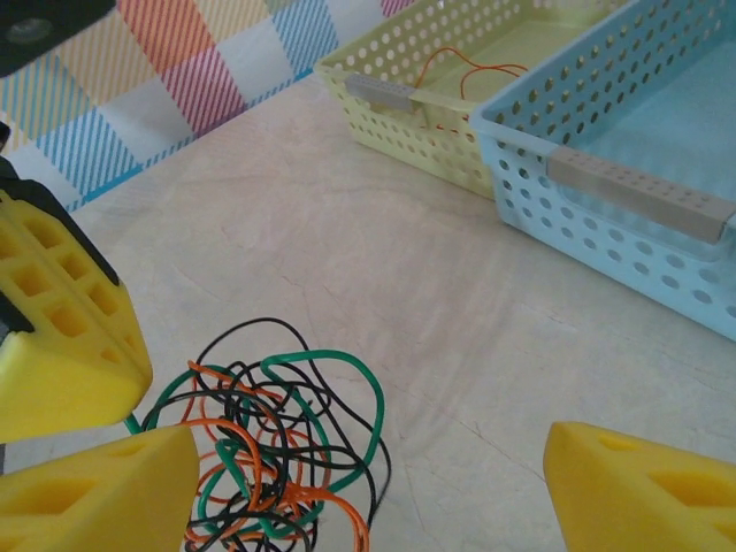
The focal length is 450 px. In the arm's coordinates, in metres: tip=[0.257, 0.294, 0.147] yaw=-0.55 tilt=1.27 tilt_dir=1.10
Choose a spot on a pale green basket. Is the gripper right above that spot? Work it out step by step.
Pale green basket: at (418, 125)
Going straight down, the gripper lands: below the picture
Gap right in the picture ≈ 0.022 m
Gap up in the picture ≈ 0.278 m
Picture right, in the arm's axes = (cos(yaw), sin(yaw)) = (cos(-0.55), sin(-0.55)) = (0.853, -0.523)
Picture up, in the arm's axes = (-sin(yaw), cos(yaw)) = (0.523, 0.853)
Move = gap right × picture right + gap up × picture up = 0.022 × (0.853, -0.523) + 0.278 × (0.523, 0.853) = (0.164, 0.226) m
New position = tip + move = (0.257, 0.294) + (0.164, 0.226) = (0.421, 0.520) m
Distance to move = √(0.164² + 0.226²) = 0.279 m
Lined up (within 0.02 m)? 0.279 ≥ 0.02, so no
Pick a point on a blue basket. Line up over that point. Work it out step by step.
Blue basket: at (610, 146)
Going straight down, the gripper lands: below the picture
Gap right in the picture ≈ 0.154 m
Gap up in the picture ≈ 0.260 m
Picture right, in the arm's axes = (cos(yaw), sin(yaw)) = (cos(-0.55), sin(-0.55)) = (0.853, -0.523)
Picture up, in the arm's axes = (-sin(yaw), cos(yaw)) = (0.523, 0.853)
Move = gap right × picture right + gap up × picture up = 0.154 × (0.853, -0.523) + 0.260 × (0.523, 0.853) = (0.267, 0.141) m
New position = tip + move = (0.257, 0.294) + (0.267, 0.141) = (0.524, 0.435) m
Distance to move = √(0.267² + 0.141²) = 0.302 m
Lined up already (within 0.02 m)? 0.302 ≥ 0.02, so no
